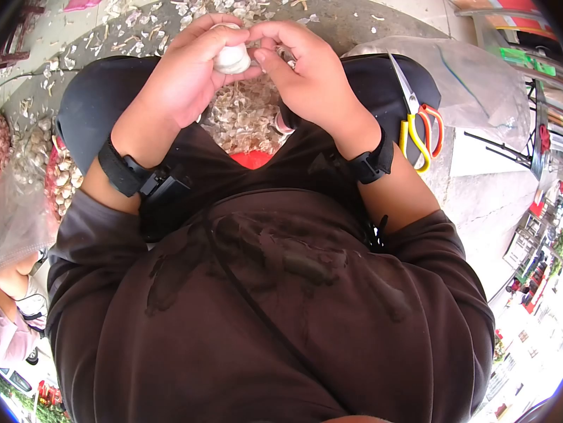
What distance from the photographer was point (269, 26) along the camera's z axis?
14.1cm

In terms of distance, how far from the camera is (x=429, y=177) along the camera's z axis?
2.979 ft

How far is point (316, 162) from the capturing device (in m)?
0.267

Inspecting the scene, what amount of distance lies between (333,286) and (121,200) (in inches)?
8.39

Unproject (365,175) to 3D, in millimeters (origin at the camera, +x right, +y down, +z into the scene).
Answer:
(94, -40, 227)

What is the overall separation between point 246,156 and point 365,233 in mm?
461

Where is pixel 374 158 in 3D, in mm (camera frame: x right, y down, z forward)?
(100, -56, 212)

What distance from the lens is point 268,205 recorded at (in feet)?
0.830

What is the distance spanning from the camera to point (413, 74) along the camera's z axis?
0.695 feet

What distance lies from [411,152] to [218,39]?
28.2 cm

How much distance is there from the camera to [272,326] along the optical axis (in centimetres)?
13.8

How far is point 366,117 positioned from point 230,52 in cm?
14.7

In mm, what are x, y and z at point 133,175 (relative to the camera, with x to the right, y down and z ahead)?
(-136, -33, 164)

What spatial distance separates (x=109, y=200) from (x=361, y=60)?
1.169ft

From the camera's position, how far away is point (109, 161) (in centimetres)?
14.8

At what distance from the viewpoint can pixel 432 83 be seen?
0.225m

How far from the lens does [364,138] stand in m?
0.201

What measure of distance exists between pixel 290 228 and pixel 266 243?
4.9cm
